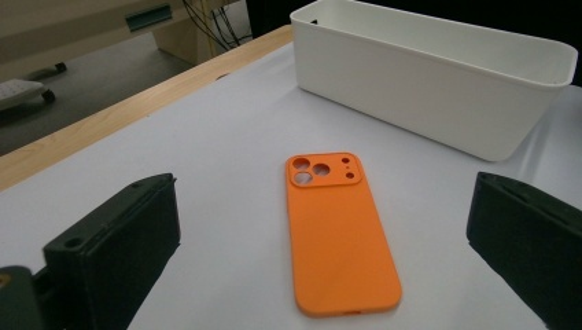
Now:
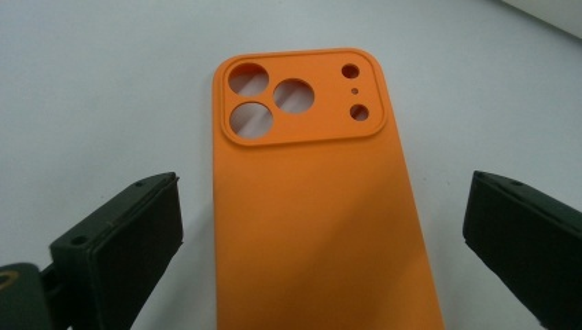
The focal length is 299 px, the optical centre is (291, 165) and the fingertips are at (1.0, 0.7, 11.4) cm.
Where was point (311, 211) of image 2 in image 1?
[331, 212]
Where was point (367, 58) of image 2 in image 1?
[352, 155]
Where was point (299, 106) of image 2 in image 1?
[324, 174]
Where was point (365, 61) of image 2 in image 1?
[352, 156]
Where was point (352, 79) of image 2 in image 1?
[346, 163]
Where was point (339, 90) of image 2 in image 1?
[340, 167]
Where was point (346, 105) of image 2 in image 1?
[344, 172]
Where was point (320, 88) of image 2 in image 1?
[332, 166]
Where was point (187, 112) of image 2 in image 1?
[272, 178]
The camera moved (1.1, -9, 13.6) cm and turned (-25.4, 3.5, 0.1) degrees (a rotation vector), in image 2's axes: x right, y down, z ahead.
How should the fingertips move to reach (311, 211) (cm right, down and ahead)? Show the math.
Match in image 1: (331, 212)
Lens distortion: small
Corrected for the turn = (331, 212) rotated by (25.4, -3.5, -0.1) degrees = (313, 77)
Disparity in y = 77 - 211 = -134 px
Pixels from centre = 77 - 165 = -88 px
Depth = (focal length * move down - pixels from centre * move ahead) / disparity = (299 * (-9) - (-88) * 13.6) / (-134) = (-2691 - (-1196.8)) / (-134) = -1494.2 / (-134) = 11.2 cm
Right of the camera = (x - centre x) * depth / focal length = (311 - 291) * 11.2 / 299 = 0.7 cm
Down from the camera = (y - centre y) * depth / focal length = (211 - 165) * 11.2 / 299 = 1.7 cm
From the fingertips = (right, down, depth) - fingertips = (0.7, 1.7, 11.2) - (1.0, 0.7, 11.4) = (-0.3, 1.0, -0.2) cm
Between the fingers? yes
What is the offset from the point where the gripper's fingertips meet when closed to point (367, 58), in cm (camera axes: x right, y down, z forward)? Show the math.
Match in image 1: (352, 155)
Lens distortion: small
Corrected for the turn = (352, 155) rotated by (25.4, -3.5, -0.1) degrees = (339, 11)
Disparity in y = 11 - 58 = -47 px
Pixels from centre = 11 - 165 = -154 px
Depth = (focal length * move down - pixels from centre * move ahead) / disparity = (299 * (-9) - (-154) * 13.6) / (-47) = (-2691 - (-2094.4)) / (-47) = -596.6 / (-47) = 12.7 cm
Right of the camera = (x - centre x) * depth / focal length = (367 - 291) * 12.7 / 299 = 3.2 cm
Down from the camera = (y - centre y) * depth / focal length = (58 - 165) * 12.7 / 299 = -4.5 cm
From the fingertips = (right, down, depth) - fingertips = (3.2, -4.5, 12.7) - (1.0, 0.7, 11.4) = (2.2, -5.2, 1.3) cm
Between the fingers? no
